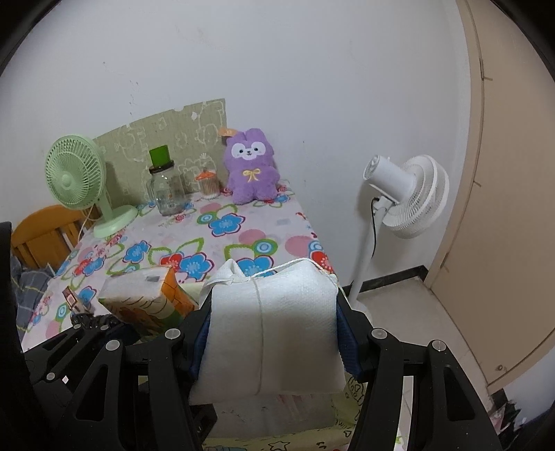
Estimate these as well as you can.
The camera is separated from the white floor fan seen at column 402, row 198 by 22.2 inches.
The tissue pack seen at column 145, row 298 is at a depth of 3.6 inches.
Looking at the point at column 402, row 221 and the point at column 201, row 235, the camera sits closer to the point at column 201, row 235.
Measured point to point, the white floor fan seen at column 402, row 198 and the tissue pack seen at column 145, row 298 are 26.4 inches apart.
